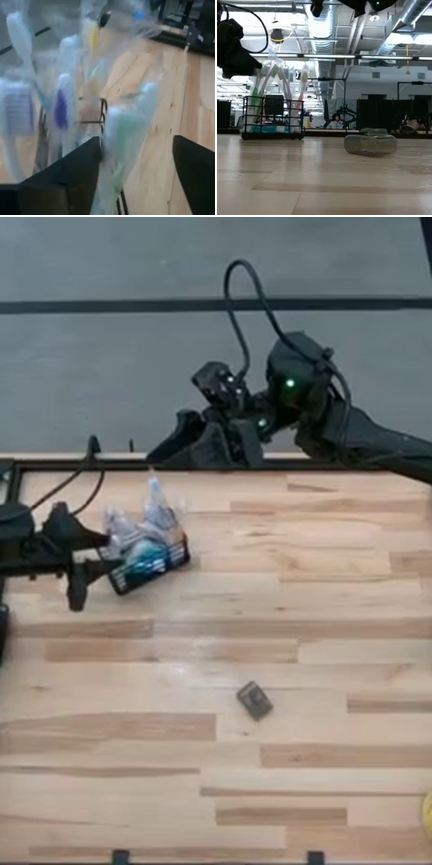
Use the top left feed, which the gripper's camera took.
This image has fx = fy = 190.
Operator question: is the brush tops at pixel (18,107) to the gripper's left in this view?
Yes.
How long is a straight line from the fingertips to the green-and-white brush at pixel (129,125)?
Distance is 0.019 m.
